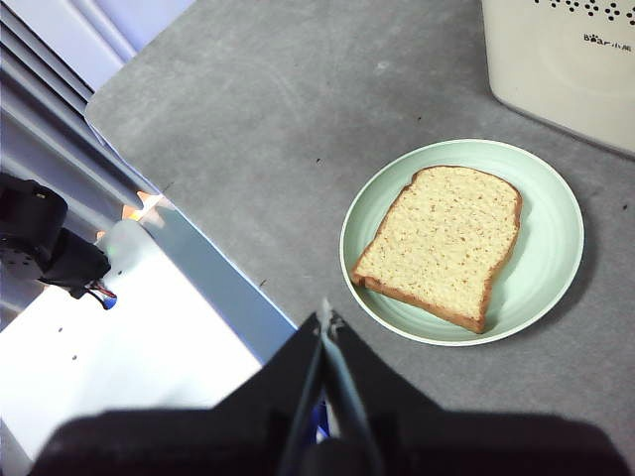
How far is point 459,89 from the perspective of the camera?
18.97 inches

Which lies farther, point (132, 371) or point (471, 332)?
point (132, 371)

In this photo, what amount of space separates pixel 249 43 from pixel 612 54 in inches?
19.71

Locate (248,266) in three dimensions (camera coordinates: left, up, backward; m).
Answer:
(0.080, -0.031, -0.467)

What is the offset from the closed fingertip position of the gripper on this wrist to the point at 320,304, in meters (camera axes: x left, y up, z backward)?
(0.004, -0.038, -0.283)

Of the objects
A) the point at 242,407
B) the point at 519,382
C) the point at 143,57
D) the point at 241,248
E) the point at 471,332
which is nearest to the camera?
the point at 242,407

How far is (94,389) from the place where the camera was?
1.508ft

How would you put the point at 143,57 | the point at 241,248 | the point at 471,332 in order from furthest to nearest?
the point at 143,57 > the point at 241,248 > the point at 471,332

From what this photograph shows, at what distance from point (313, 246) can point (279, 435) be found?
0.39 m

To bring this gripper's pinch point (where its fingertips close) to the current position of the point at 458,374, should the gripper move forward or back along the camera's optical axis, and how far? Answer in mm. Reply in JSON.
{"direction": "forward", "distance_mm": 213}

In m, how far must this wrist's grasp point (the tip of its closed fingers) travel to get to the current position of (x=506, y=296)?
0.27

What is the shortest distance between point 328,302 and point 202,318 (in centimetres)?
13.6

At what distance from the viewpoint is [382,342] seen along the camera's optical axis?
380 millimetres

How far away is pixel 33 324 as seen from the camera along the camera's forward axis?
532 millimetres

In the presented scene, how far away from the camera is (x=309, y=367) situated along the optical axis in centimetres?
9.5

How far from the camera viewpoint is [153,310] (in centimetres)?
48.2

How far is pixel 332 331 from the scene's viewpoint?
11.4cm

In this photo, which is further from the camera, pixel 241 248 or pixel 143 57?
pixel 143 57

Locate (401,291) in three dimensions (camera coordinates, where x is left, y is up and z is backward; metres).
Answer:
(-0.063, -0.045, -0.372)

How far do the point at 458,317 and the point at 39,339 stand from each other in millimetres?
470

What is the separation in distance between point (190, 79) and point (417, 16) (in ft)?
1.10

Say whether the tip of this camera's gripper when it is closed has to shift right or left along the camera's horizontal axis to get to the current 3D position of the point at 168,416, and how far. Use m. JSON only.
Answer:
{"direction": "left", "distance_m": 0.020}

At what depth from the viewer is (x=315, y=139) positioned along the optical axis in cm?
52.4

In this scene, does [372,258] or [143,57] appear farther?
[143,57]

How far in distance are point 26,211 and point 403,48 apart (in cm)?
44.3

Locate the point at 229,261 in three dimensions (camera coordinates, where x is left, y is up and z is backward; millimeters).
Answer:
(103, -26, -478)

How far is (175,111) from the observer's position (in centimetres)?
64.5
